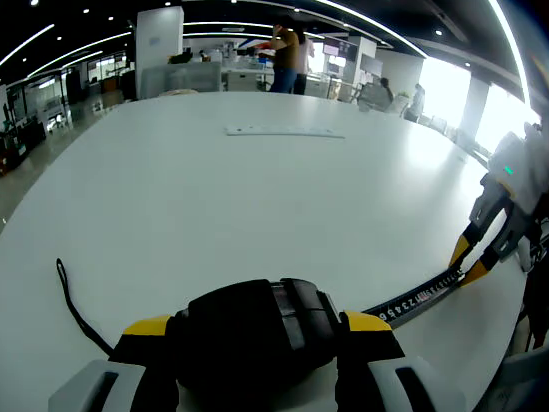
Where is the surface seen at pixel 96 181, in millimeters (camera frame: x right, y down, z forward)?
(-282, -42, 249)

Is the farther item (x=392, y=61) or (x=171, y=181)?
(x=392, y=61)

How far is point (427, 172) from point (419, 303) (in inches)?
17.33

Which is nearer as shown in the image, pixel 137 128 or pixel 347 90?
pixel 137 128

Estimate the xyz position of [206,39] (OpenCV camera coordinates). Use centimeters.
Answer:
(-192.4, -491.2, 456.1)

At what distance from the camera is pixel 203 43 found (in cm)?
460.2

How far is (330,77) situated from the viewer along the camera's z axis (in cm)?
312.2

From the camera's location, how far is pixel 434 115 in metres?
3.442

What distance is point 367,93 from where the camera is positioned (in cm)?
275.6

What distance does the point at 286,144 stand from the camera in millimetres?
412

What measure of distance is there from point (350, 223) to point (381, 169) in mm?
219

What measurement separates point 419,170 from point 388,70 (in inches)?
241.84

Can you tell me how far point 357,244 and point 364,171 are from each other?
0.201 meters

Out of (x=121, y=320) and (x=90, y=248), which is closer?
(x=121, y=320)

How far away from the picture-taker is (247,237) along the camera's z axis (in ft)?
0.689

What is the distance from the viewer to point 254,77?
2656mm

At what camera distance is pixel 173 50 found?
3.783m

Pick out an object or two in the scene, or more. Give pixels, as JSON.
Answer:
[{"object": "black cord", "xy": [84, 327]}]
